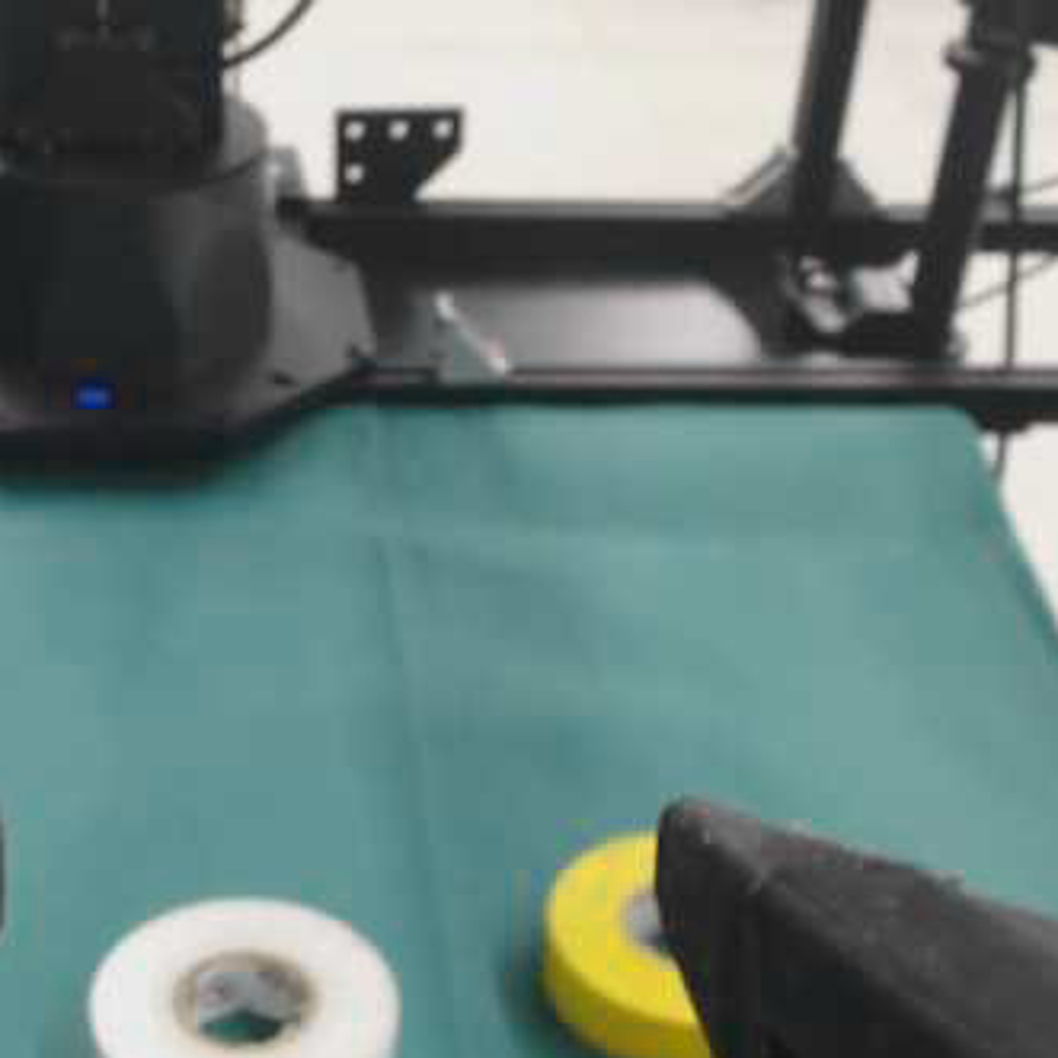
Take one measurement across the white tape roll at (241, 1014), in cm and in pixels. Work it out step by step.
Real span: about 7.3 cm
Edge pixels: (94, 1035), (394, 1035)
Span in the image = 394 - 94 = 300 px
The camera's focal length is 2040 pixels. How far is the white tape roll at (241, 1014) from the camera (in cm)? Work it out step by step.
Depth = focal length * real span / span in the image = 2040 * 7.3 / 300 = 49.6 cm
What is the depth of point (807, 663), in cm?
67.4
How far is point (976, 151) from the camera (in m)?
0.830
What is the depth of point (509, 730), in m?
0.635
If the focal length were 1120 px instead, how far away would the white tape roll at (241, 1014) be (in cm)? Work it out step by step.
Depth = focal length * real span / span in the image = 1120 * 7.3 / 300 = 27.3 cm
